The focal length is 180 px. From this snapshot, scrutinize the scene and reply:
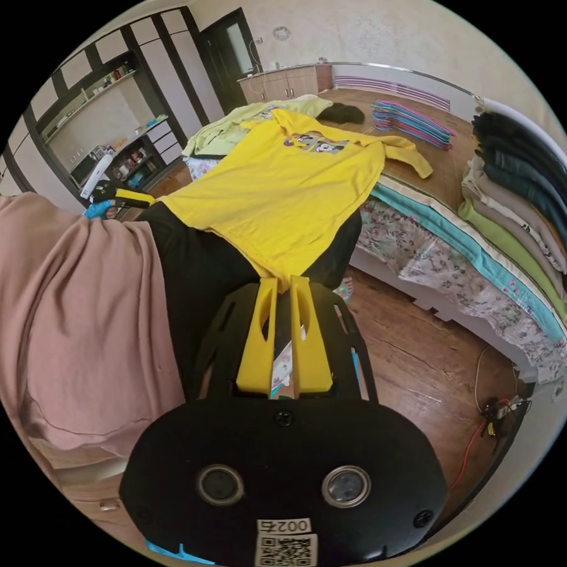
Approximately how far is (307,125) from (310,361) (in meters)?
0.717

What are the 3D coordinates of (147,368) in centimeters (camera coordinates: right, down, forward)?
(-13.4, 8.4, 13.3)

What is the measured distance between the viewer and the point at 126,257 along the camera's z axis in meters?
0.167

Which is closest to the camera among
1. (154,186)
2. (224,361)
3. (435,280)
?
(224,361)

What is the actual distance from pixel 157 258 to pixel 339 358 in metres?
0.243

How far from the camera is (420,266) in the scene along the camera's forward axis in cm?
45.0

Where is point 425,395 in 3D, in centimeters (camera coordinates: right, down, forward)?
(65.5, 52.1, 56.3)

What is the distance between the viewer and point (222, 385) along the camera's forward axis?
5.8cm

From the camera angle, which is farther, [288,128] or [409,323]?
[409,323]

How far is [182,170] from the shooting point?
2103mm

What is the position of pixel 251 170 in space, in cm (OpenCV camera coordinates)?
(-9.1, -32.0, 44.4)

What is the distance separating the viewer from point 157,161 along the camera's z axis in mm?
2038

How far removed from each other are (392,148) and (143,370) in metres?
0.699

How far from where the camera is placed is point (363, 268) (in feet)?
2.609

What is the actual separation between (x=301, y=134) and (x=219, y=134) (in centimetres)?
40.4

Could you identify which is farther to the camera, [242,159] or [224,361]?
[242,159]

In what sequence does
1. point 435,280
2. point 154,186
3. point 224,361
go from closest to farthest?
point 224,361 < point 435,280 < point 154,186

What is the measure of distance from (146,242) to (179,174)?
272.7 centimetres

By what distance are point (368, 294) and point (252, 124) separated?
90.5 cm

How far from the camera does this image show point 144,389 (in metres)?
0.125

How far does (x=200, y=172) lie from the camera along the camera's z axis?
82.0 cm

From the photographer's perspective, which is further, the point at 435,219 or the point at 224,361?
the point at 435,219

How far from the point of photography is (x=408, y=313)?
2.439ft
